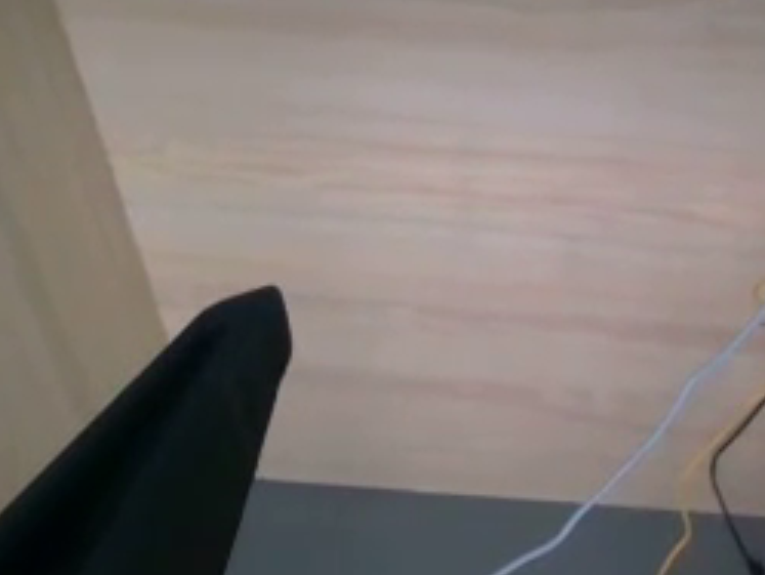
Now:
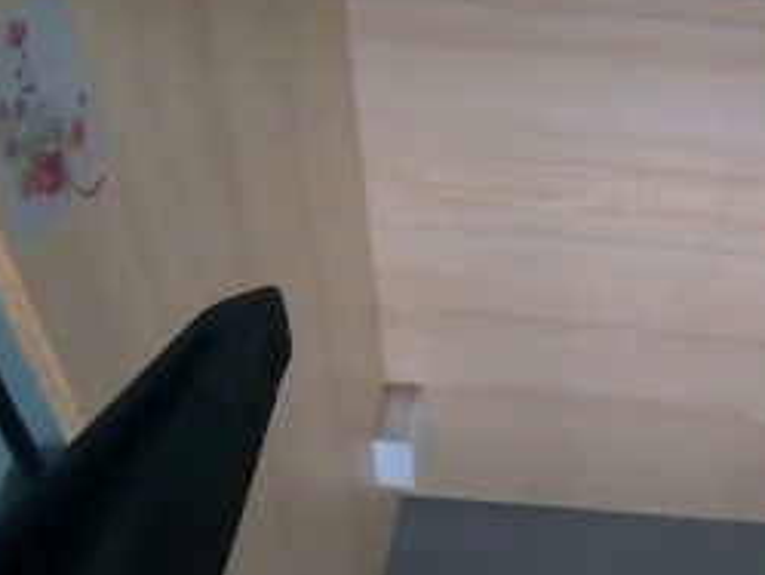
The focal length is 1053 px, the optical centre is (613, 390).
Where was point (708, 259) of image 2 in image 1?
[458, 235]
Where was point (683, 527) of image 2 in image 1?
[494, 508]
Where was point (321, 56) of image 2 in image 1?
[1, 29]
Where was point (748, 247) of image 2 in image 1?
[495, 222]
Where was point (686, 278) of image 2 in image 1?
[442, 254]
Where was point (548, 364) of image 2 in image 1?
[327, 342]
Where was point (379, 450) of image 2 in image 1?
hidden
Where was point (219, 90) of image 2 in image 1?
out of view
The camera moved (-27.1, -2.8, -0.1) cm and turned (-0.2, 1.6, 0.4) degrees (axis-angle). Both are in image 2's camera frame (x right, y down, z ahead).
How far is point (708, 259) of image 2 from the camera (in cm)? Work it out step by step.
Match in image 1: (458, 235)
Lens distortion: small
Corrected for the turn = (458, 235) rotated by (0.2, -1.6, -0.4) degrees = (427, 232)
Shift in x = 427 − 708 = -281 px
Pixels from centre = 427 − 613 = -186 px
Depth = (focal length × move right − pixels from centre × move ahead) / shift = (1053 × (-27.1) − (-186) × (-0.1)) / (-281) = (-28536.3 − 18.6) / (-281) = -28554.9 / (-281) = 101.6 cm
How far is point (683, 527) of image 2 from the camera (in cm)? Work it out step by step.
Match in image 1: (494, 508)
Lens distortion: small
Corrected for the turn = (494, 508) rotated by (0.2, -1.6, -0.4) degrees = (465, 506)
Shift in x = 465 − 683 = -218 px
Pixels from centre = 465 − 613 = -148 px
Depth = (focal length × move right − pixels from centre × move ahead) / shift = (1053 × (-27.1) − (-148) × (-0.1)) / (-218) = (-28536.3 − 14.8) / (-218) = -28551.1 / (-218) = 131.0 cm
